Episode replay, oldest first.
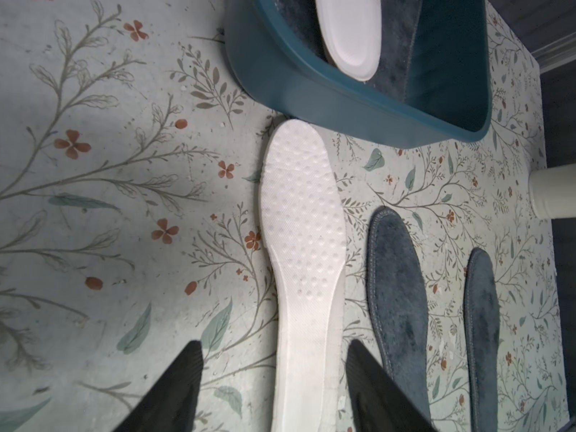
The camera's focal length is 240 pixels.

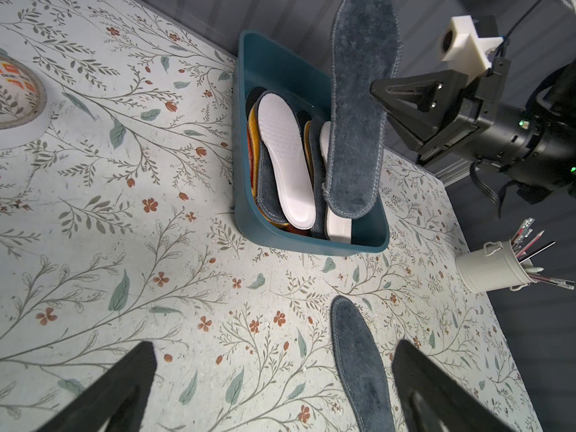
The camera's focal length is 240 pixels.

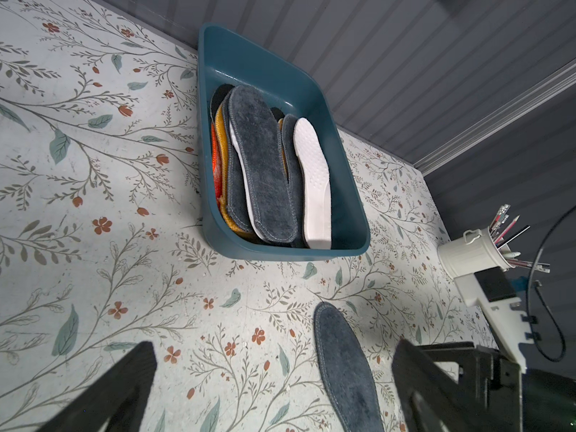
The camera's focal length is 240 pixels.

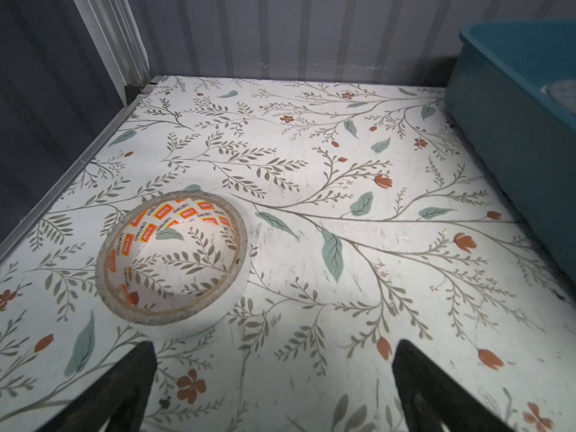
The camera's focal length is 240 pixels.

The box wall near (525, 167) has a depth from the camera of 182mm.
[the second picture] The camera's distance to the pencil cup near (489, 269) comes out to 573mm.
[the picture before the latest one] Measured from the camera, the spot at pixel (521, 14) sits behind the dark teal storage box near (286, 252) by 237mm.
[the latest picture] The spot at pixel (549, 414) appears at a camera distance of 125mm.
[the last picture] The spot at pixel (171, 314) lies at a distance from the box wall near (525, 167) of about 248mm.
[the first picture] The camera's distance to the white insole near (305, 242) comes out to 185mm.
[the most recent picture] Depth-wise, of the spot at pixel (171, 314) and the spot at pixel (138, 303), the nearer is the spot at pixel (171, 314).
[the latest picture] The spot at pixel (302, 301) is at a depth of 153mm.
